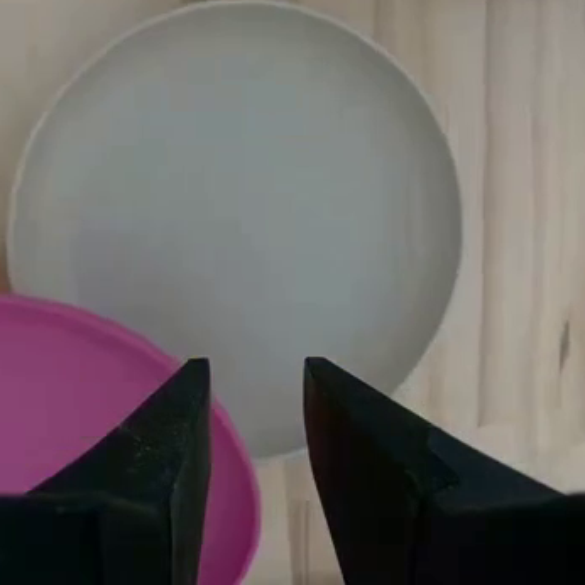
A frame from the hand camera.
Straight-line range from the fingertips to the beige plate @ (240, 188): 6 inches.
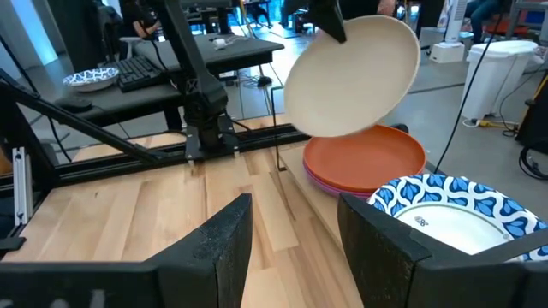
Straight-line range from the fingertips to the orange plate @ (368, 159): 16 inches.
